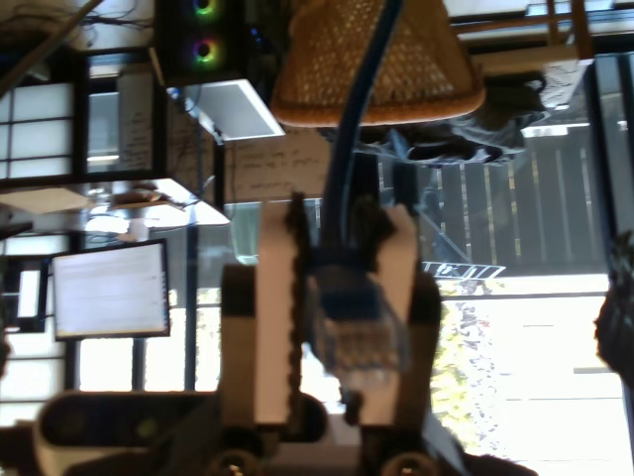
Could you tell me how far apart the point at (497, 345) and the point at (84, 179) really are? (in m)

1.847 m

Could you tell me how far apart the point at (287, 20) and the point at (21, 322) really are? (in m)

1.388 m

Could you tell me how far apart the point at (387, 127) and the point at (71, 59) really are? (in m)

1.367 m

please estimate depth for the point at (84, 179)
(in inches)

64.7 in

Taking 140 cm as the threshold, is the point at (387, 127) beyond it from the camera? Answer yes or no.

yes

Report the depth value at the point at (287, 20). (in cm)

170.0 cm

